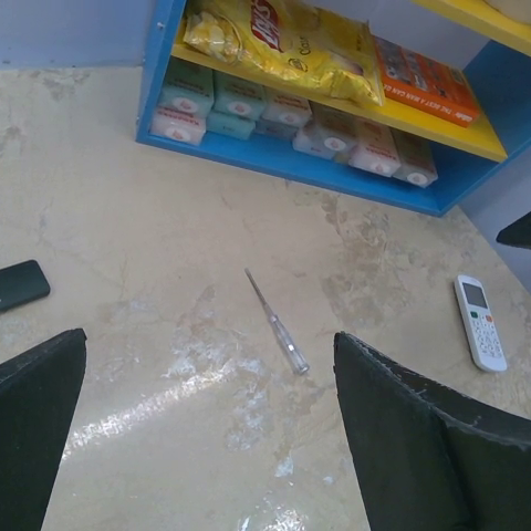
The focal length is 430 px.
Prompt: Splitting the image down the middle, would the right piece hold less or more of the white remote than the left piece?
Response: more

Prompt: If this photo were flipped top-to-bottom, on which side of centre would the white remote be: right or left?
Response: right

